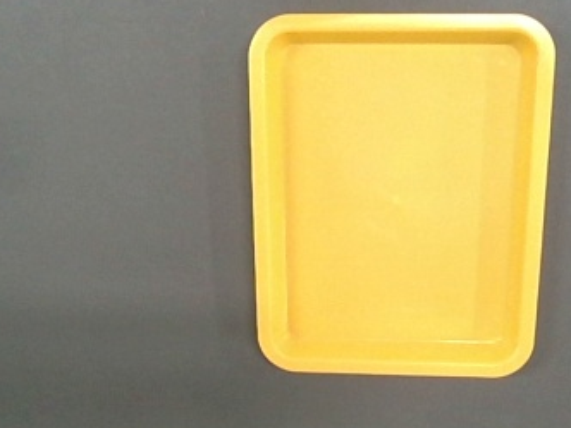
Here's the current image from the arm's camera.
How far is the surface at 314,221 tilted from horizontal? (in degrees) 1
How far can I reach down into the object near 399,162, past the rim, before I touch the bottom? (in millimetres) 27
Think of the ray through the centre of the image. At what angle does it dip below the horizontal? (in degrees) 76
